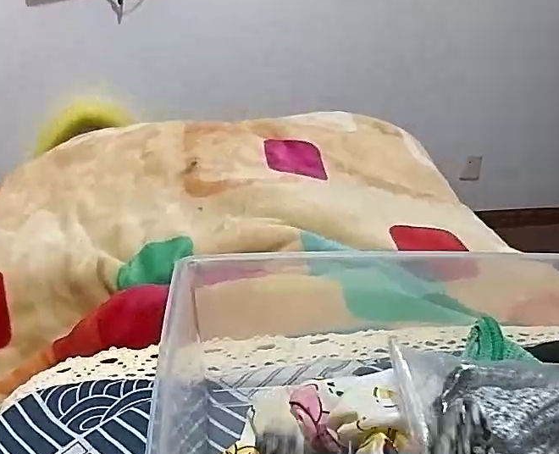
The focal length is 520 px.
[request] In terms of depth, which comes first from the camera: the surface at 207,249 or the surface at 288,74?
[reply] The surface at 207,249 is nearer.
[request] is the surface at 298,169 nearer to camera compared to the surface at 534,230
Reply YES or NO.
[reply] YES.
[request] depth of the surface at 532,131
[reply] The camera is 178 cm from the surface at 532,131.
